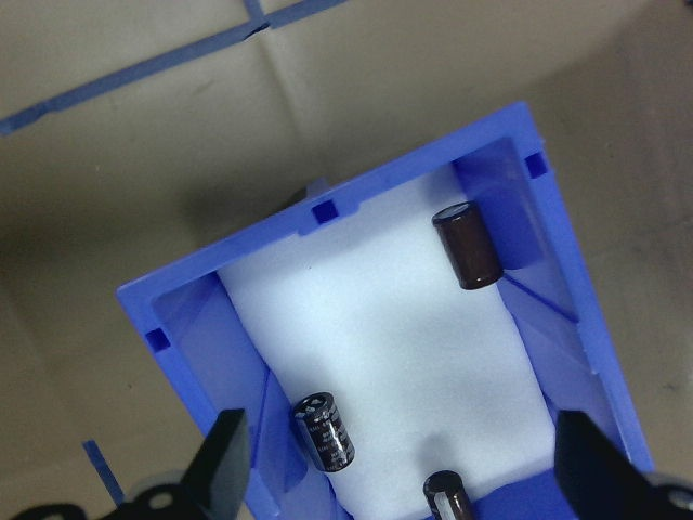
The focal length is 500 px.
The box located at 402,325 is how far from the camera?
Maybe 14.0 in.

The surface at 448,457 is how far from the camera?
Maybe 15.1 in.

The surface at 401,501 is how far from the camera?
Maybe 15.2 in.

